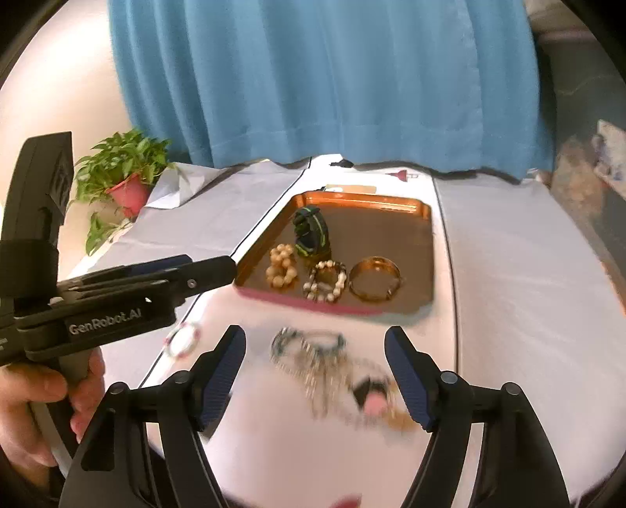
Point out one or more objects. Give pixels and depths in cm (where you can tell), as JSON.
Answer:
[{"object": "pink-and-white bracelet", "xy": [182, 340]}, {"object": "mixed bead bracelet", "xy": [327, 281]}, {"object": "amber bangle", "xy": [376, 279]}, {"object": "cream bead bracelet", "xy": [282, 268]}, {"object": "orange tray", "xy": [419, 250], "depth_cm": 30.7}, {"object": "blue curtain", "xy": [333, 78], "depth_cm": 43.3}]

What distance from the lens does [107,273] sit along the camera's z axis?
12.9cm

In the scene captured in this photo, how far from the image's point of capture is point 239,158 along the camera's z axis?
0.668 m

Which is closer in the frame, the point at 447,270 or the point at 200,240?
the point at 447,270

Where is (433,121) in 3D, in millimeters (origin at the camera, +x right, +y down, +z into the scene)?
(245, -292, 384)

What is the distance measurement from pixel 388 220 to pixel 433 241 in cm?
9.4

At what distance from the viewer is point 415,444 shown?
5.46 inches

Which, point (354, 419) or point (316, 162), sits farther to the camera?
point (316, 162)

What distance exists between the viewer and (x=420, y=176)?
1.601ft

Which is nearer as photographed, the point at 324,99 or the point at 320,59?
the point at 320,59

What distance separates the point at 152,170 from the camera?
524mm

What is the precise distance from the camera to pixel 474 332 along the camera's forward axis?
0.200 meters

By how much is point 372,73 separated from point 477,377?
0.544 m

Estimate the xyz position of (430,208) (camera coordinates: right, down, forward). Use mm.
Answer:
(191, -91, 354)

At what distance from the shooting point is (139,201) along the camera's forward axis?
1.941 feet

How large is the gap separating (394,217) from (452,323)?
215 millimetres

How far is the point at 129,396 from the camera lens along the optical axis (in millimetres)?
58

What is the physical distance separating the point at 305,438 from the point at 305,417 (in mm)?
19
